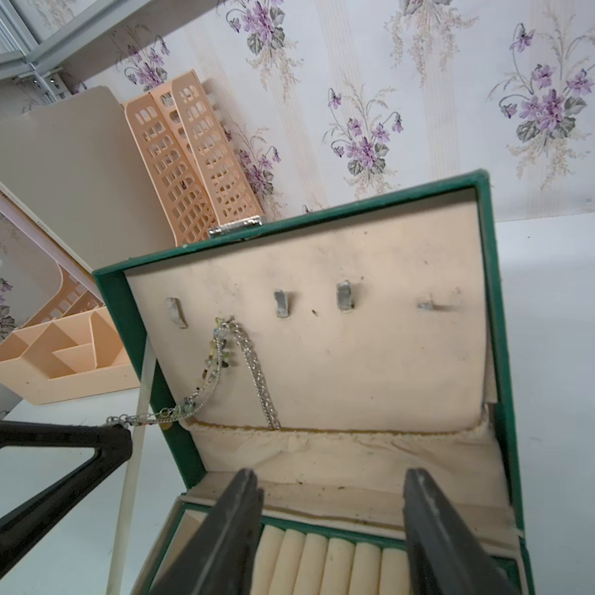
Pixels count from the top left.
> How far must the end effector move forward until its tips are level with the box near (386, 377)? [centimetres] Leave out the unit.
8.5
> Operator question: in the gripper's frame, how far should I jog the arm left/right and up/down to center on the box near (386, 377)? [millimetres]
right: 33 and down: 33
